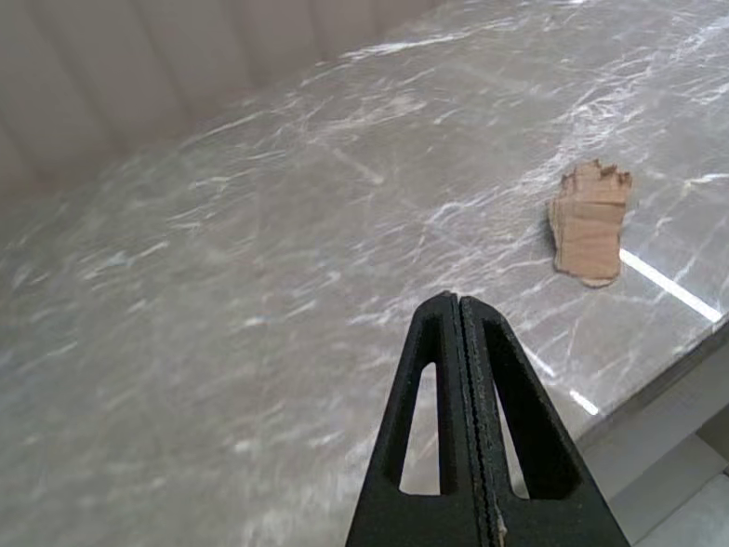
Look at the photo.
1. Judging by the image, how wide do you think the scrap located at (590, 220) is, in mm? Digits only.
51
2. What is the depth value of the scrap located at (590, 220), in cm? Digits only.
41.5
